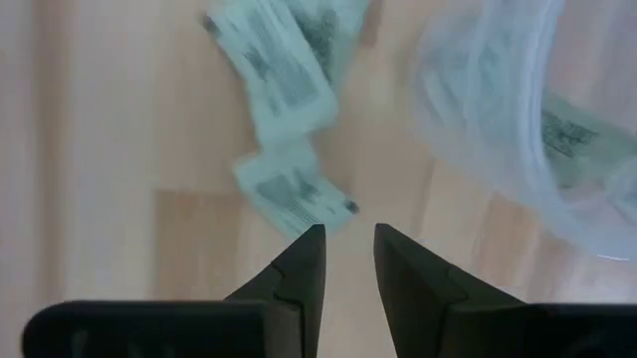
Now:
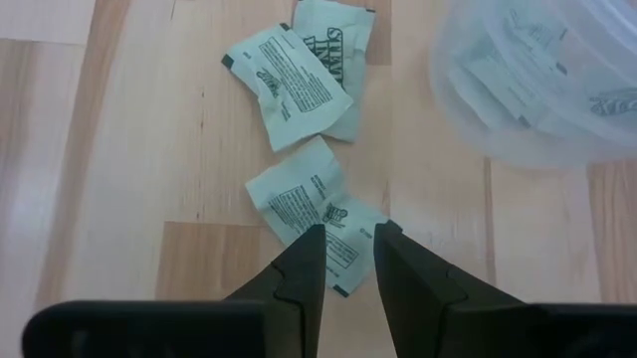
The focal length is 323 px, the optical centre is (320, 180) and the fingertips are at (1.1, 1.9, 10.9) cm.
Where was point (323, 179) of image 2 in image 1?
[303, 170]
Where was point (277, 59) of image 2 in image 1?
[266, 37]
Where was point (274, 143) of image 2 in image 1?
[260, 133]
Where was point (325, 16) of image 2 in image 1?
out of view
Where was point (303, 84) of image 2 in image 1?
[290, 72]
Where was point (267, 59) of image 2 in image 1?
[256, 36]
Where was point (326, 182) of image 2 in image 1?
[305, 171]
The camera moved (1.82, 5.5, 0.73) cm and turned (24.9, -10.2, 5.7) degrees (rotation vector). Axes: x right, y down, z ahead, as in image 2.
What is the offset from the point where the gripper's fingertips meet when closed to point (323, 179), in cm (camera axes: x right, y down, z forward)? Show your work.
Match in image 1: (303, 170)
Lens distortion: small
Corrected for the turn = (303, 170) rotated by (-24.9, 10.2, -5.7) degrees = (369, 317)
Disparity in y = 317 − 179 = 138 px
Pixels from centre = 317 − 180 = 137 px
Depth = (focal length × move down − pixels from centre × move ahead) ÷ disparity = (323 × 5.5 − 137 × 0.73) ÷ 138 = (1776.5 − 100.01) ÷ 138 = 1676.49 ÷ 138 = 12.1 cm
Right of the camera = (x − centre x) × depth ÷ focal length = (323 − 320) × 12.1 ÷ 323 = 0.1 cm
Down from the camera = (y − centre y) × depth ÷ focal length = (179 − 180) × 12.1 ÷ 323 = 0.0 cm
From the fingertips = (right, down, depth) − fingertips = (0.1, 0.0, 12.1) − (1.1, 1.9, 10.9) = (-1.0, -1.9, 1.2) cm
Between the fingers? no
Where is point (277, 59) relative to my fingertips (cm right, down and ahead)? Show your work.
Match in image 1: (266, 37)
Lens distortion: small
Corrected for the turn = (266, 37) rotated by (-24.9, 10.2, -5.7) degrees = (321, 189)
Disparity in y = 189 − 59 = 130 px
Pixels from centre = 189 − 180 = 9 px
Depth = (focal length × move down − pixels from centre × move ahead) ÷ disparity = (323 × 5.5 − 9 × 0.73) ÷ 130 = (1776.5 − 6.57) ÷ 130 = 1769.93 ÷ 130 = 13.6 cm
Right of the camera = (x − centre x) × depth ÷ focal length = (277 − 320) × 13.6 ÷ 323 = -1.8 cm
Down from the camera = (y − centre y) × depth ÷ focal length = (59 − 180) × 13.6 ÷ 323 = -5.1 cm
From the fingertips = (right, down, depth) − fingertips = (-1.8, -5.1, 13.6) − (1.1, 1.9, 10.9) = (-2.9, -7.0, 2.7) cm
Between the fingers? no
